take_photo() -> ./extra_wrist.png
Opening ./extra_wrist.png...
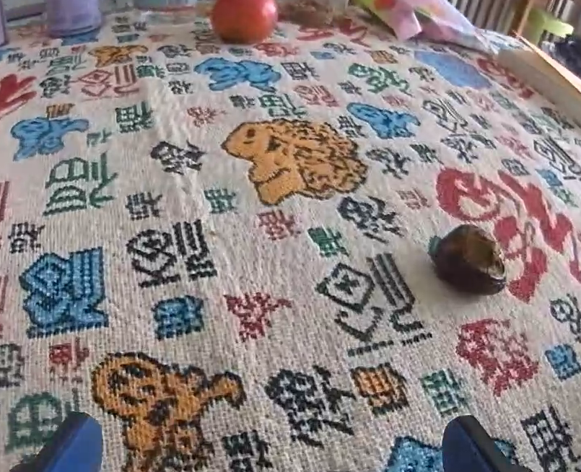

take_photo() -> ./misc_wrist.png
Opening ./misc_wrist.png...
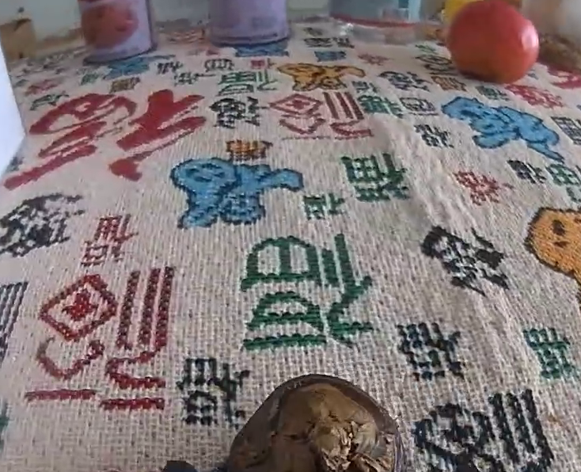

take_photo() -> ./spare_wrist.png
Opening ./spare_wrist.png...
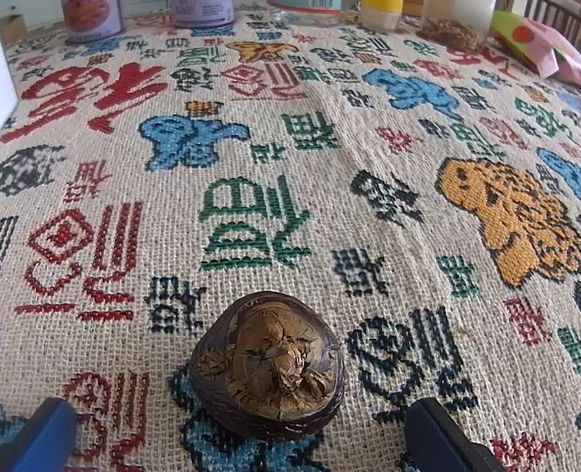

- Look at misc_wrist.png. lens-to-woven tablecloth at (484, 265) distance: 0.181 m.
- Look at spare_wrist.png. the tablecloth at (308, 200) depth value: 0.174 m.
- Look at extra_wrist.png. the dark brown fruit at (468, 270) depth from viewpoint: 0.220 m.
